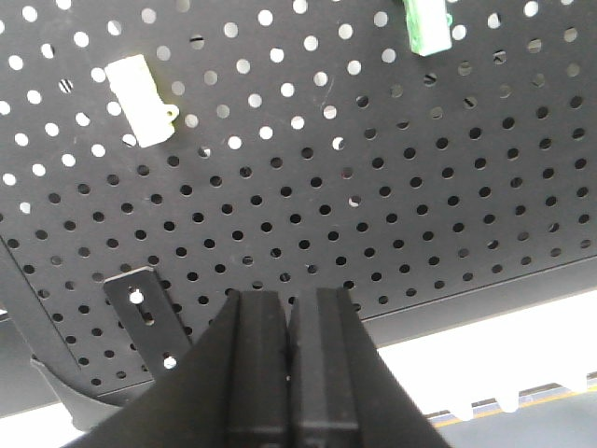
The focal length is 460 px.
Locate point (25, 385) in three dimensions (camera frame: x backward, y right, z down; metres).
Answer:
(-0.306, -0.175, 0.121)

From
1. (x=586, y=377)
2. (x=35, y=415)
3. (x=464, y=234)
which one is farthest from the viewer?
(x=35, y=415)

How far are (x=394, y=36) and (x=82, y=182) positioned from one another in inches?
6.35

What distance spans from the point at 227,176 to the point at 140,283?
3.01 inches

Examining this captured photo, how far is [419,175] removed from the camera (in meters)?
0.23

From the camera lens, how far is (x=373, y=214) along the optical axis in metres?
0.23

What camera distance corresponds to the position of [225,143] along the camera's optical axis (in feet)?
0.72

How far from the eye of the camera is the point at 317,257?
0.800 feet

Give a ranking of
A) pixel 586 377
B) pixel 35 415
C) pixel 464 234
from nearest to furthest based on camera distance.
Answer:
pixel 464 234 < pixel 586 377 < pixel 35 415

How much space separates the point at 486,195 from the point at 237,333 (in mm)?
184

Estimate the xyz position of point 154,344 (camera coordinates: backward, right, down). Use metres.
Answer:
(-0.258, -0.076, 0.079)

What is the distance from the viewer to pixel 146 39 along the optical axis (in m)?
0.20

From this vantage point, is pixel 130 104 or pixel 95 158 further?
pixel 95 158

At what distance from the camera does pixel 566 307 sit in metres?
0.26

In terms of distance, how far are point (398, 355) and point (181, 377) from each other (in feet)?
0.71

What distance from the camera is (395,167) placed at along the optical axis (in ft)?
0.74

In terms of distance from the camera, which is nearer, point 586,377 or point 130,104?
point 130,104

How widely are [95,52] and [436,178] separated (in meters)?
0.17

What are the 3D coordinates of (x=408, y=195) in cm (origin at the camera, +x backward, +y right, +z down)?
(-23.1, 6.0, -0.4)

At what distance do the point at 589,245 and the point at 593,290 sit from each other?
0.097ft

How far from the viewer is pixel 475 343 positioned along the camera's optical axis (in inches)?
10.22

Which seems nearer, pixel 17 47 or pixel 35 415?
pixel 17 47

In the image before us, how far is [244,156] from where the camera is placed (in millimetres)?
221
